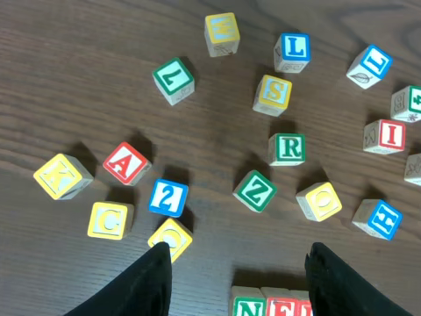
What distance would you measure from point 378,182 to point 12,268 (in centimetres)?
38.0

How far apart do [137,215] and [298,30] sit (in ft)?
0.888

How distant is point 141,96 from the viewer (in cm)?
30.4

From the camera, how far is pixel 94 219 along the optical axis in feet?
0.844

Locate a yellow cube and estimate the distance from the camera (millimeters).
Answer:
(317, 201), 268 millimeters

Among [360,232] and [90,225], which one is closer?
[90,225]

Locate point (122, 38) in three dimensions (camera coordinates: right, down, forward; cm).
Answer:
(-9.3, -12.7, 31.1)

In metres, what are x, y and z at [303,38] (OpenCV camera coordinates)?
(0.098, -0.124, 0.289)

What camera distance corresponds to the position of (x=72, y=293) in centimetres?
27.8

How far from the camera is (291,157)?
0.897ft

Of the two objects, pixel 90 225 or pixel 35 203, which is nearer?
pixel 90 225

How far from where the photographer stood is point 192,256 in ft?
0.940

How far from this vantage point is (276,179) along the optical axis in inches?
11.81

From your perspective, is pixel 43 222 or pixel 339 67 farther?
pixel 339 67

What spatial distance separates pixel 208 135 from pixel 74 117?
0.447ft

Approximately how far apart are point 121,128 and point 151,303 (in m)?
0.244

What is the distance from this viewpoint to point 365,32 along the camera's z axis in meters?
0.328

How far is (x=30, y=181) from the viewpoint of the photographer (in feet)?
0.946
